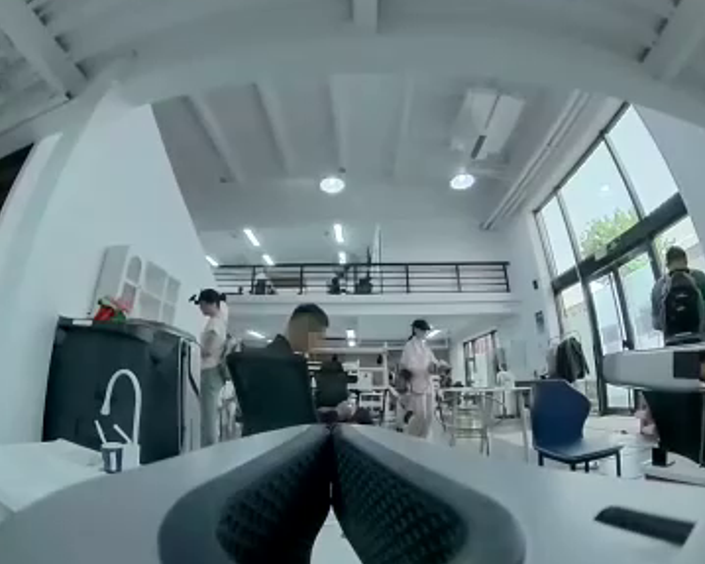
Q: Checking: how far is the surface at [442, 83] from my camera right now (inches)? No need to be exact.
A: 195 in
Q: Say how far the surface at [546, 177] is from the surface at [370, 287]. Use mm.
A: 4722 mm
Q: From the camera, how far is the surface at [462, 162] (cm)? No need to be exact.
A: 684 cm
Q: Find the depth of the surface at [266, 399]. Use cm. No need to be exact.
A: 132 cm
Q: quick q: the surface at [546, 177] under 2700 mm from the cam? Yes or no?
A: No
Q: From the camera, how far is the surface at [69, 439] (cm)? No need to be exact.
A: 89 cm
